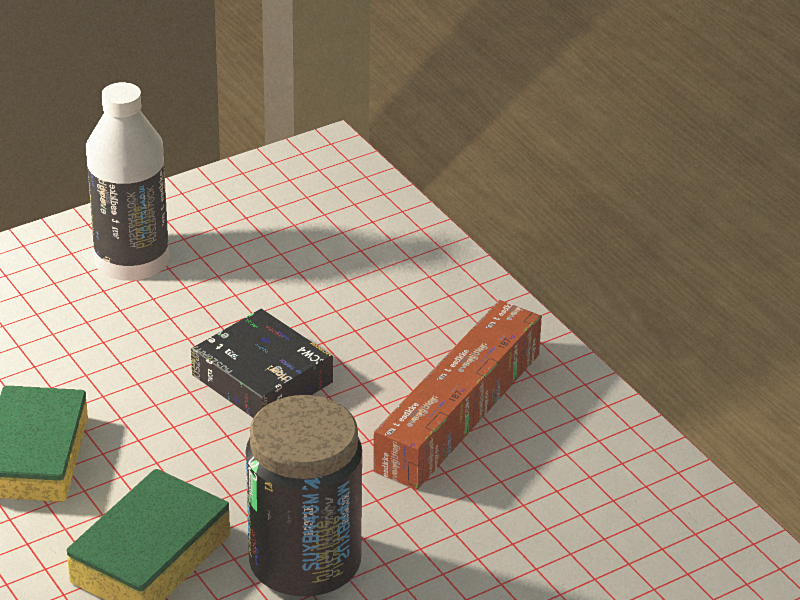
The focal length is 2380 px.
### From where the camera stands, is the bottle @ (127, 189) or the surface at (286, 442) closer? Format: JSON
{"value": "surface at (286, 442)"}

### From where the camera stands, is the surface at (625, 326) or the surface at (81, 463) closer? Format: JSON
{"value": "surface at (81, 463)"}

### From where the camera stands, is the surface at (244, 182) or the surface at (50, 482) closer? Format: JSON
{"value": "surface at (50, 482)"}

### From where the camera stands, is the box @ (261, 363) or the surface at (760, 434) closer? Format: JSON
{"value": "box @ (261, 363)"}

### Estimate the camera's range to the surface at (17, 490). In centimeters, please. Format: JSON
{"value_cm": 171}

